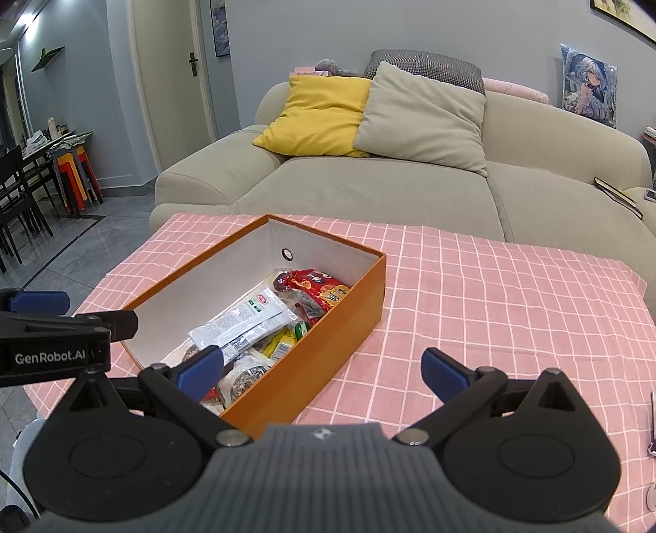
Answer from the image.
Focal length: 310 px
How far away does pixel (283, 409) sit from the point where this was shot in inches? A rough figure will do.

12

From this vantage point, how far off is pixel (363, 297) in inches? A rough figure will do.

14

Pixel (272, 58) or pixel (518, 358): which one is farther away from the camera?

pixel (272, 58)

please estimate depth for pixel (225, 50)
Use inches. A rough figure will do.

81

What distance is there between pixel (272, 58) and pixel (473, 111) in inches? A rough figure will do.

40

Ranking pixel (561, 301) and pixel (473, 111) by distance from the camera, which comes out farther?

pixel (473, 111)

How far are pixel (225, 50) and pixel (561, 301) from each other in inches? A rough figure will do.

116

